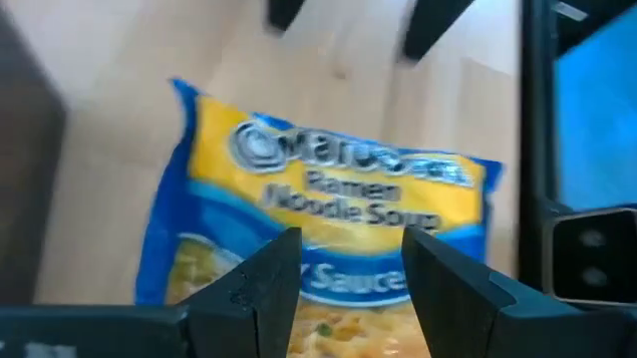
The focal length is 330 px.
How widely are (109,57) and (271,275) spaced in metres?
0.148

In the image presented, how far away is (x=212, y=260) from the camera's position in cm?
10.7

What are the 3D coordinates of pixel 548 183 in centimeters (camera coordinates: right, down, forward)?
(14.1, 0.2, 19.7)

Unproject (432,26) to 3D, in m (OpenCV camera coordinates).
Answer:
(0.043, -0.057, 0.121)

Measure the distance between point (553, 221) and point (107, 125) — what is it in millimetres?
228

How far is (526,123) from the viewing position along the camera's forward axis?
8.56 inches

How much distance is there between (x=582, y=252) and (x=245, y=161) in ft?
0.537

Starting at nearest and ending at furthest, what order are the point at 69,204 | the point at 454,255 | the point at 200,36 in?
the point at 454,255
the point at 69,204
the point at 200,36

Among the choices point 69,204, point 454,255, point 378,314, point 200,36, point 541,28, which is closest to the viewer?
point 454,255

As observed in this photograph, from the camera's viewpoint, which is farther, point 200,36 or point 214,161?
point 200,36

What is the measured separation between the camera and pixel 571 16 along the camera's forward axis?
1.512 ft

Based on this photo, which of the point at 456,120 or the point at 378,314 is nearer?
the point at 378,314

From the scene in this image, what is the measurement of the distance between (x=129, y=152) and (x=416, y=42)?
0.131 metres

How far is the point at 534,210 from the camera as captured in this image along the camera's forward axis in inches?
7.51

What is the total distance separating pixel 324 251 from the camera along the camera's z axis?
0.114 metres

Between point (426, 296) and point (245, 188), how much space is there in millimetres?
68

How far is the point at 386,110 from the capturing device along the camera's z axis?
18.9 centimetres

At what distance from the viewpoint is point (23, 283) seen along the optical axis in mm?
118

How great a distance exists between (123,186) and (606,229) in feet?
0.720

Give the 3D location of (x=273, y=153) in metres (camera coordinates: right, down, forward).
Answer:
(-0.017, -0.009, 0.121)

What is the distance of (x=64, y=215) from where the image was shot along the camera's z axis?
0.132m

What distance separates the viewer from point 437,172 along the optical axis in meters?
0.135
